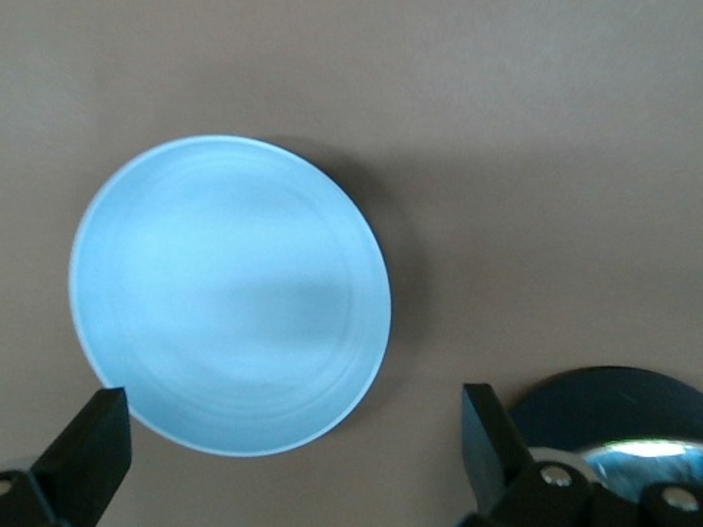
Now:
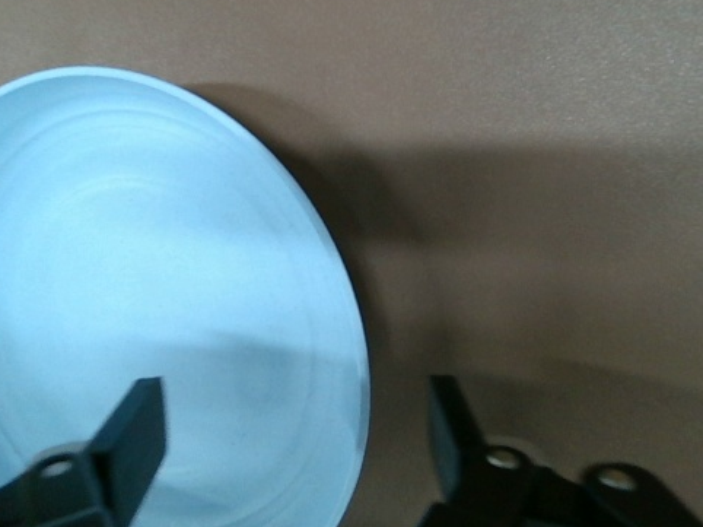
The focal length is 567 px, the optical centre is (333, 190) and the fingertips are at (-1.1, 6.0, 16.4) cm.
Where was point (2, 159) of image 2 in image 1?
[137, 196]
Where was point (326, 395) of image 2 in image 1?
[360, 308]
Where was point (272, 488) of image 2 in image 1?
[330, 368]
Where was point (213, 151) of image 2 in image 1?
[277, 173]
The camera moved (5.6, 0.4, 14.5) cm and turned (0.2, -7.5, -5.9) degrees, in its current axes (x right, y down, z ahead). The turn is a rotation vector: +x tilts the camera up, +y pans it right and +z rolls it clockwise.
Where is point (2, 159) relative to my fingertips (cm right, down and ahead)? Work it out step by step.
In image 1: (137, 196)
Lens distortion: small
Corrected for the turn = (137, 196) rotated by (-0.2, 7.5, 5.9) degrees = (217, 182)
Parallax in x = 217 - 2 = 215 px
Pixels from centre = 217 - 333 = -116 px
Depth = (focal length · move right - pixels from centre · move ahead) / parallax = (567 · 5.6 - (-116) · 14.5) / 215 = (3175.2 - (-1682)) / 215 = 4857.2 / 215 = 22.6 cm
Right of the camera ≈ -13.4 cm
Down from the camera ≈ -1.2 cm
Offset = (right, down, depth) - fingertips = (-13.4, -1.2, 22.6) - (-1.1, 6.0, 16.4) = (-12.3, -7.2, 6.2) cm
Between the fingers? no
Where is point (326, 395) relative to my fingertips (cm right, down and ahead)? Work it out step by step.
In image 1: (360, 308)
Lens distortion: small
Corrected for the turn = (360, 308) rotated by (-0.2, 7.5, 5.9) degrees = (423, 318)
Parallax in x = 423 - 326 = 97 px
Pixels from centre = 423 - 333 = 90 px
Depth = (focal length · move right - pixels from centre · move ahead) / parallax = (567 · 5.6 - 90 · 14.5) / 97 = (3175.2 - 1305) / 97 = 1870.2 / 97 = 19.3 cm
Right of the camera = (x - centre x) · depth / focal length = (326 - 333) · 19.3 / 567 = -0.2 cm
Down from the camera = (y - centre y) · depth / focal length = (395 - 190) · 19.3 / 567 = 7.0 cm
Offset = (right, down, depth) - fingertips = (-0.2, 7.0, 19.3) - (-1.1, 6.0, 16.4) = (0.9, 1.0, 2.9) cm
Between the fingers? no
